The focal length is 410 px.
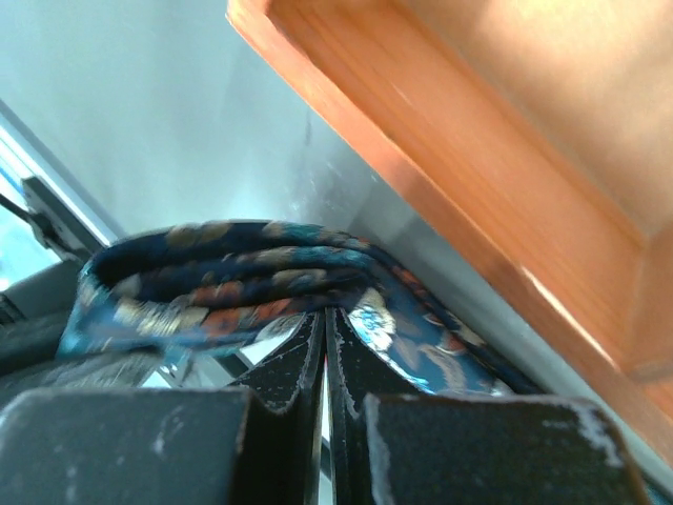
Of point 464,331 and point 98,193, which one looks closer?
point 464,331

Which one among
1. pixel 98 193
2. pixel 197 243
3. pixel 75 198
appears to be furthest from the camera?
pixel 75 198

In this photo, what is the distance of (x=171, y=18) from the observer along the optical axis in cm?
15.1

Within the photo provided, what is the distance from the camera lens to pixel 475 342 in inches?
5.52

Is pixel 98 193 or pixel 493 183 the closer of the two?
pixel 493 183

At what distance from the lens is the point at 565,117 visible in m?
0.09

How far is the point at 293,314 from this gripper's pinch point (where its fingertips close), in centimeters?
2.0

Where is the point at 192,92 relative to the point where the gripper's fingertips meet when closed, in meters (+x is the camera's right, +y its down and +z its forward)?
(-0.054, -0.086, 0.015)

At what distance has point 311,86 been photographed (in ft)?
0.23

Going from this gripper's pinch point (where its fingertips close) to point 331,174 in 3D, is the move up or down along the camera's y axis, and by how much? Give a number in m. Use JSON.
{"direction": "up", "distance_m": 0.048}

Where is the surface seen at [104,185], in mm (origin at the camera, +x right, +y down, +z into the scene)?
(-147, -45, 259)

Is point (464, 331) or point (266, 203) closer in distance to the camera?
point (464, 331)

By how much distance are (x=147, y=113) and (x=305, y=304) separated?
4.98 inches

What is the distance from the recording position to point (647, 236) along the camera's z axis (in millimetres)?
91

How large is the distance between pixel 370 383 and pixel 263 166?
10.8cm

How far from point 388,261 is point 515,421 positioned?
0.367 feet

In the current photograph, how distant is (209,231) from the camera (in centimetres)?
12.3

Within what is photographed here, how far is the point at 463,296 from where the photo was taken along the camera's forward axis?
5.35 inches

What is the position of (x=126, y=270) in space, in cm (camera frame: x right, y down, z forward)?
(-5.4, 0.4, 10.5)

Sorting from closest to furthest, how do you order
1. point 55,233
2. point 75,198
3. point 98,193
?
point 98,193 < point 75,198 < point 55,233

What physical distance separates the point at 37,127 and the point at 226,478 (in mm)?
333

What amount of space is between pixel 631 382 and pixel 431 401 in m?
0.05

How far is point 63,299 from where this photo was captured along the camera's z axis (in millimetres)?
288

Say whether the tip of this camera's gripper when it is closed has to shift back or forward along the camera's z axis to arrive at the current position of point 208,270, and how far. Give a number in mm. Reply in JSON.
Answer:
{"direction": "back", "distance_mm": 28}

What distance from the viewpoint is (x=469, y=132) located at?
0.257ft

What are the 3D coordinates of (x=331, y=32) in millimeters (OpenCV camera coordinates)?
(-1, -41, 75)

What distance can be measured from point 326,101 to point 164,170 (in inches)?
6.41
